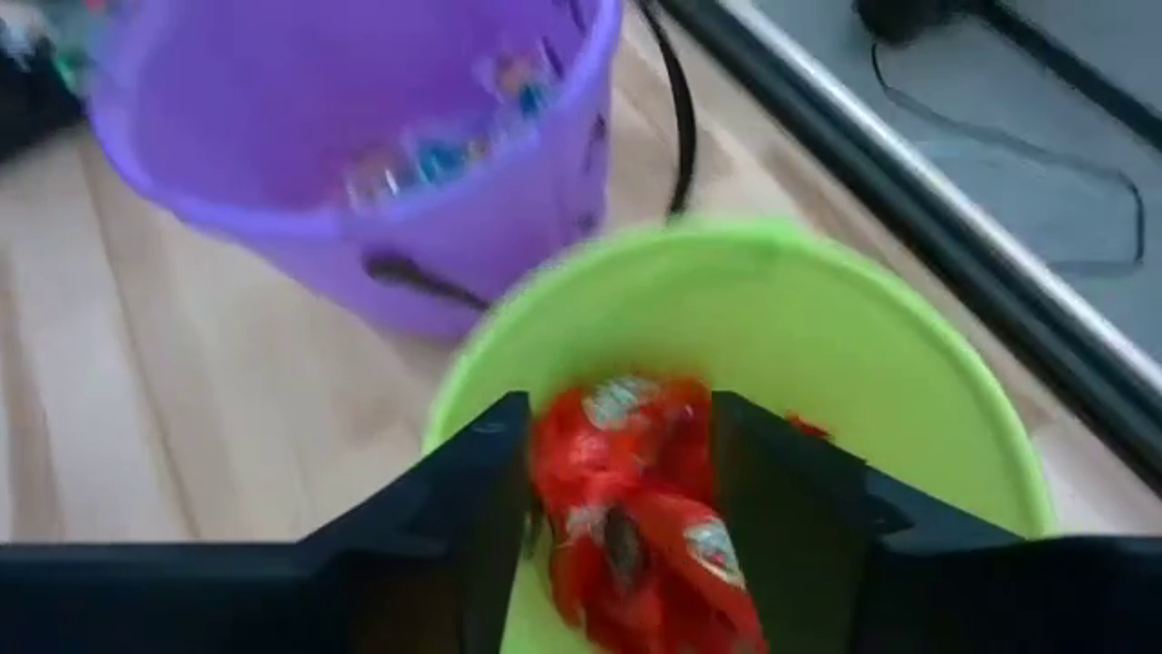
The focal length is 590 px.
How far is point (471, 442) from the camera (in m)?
0.082
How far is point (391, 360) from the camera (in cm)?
29.0
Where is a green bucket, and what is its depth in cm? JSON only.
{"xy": [739, 302], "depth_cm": 19.1}
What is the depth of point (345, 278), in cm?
19.7
